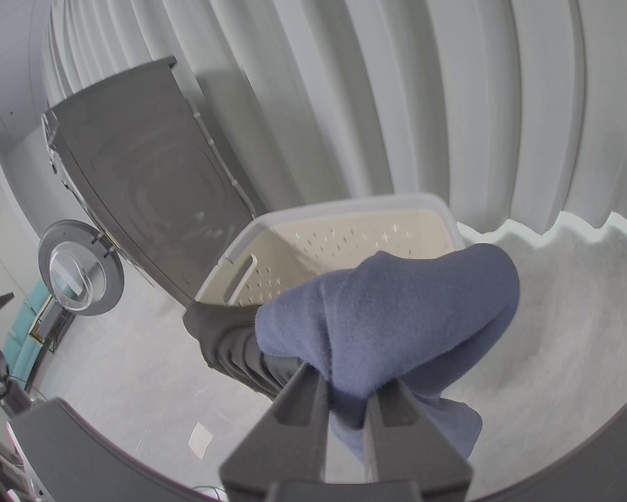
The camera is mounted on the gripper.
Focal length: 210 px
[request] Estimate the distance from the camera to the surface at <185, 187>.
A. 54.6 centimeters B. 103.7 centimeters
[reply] A
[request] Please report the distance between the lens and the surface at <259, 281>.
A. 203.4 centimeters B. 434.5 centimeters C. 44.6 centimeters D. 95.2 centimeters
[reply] C
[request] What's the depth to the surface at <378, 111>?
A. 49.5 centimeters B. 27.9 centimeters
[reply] A
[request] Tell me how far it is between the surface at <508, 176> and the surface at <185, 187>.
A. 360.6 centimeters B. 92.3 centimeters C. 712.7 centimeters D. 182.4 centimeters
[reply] B
